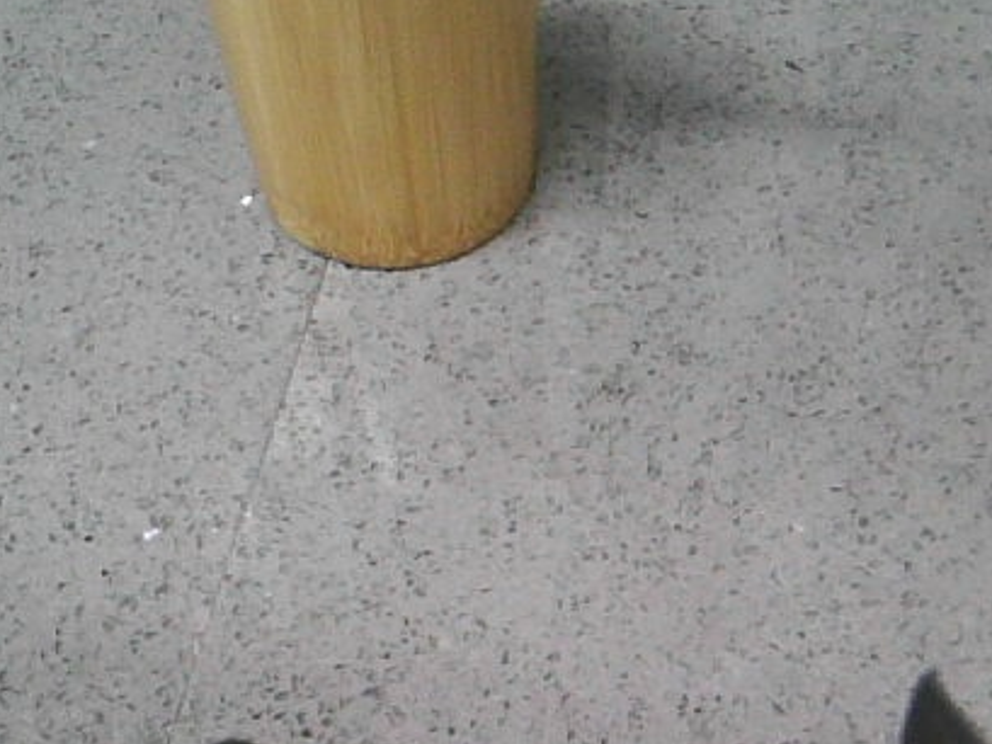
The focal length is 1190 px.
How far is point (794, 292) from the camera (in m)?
0.33
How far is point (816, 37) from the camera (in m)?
0.38
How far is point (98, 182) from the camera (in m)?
0.35
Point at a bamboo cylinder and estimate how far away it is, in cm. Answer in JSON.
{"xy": [379, 52], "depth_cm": 27.0}
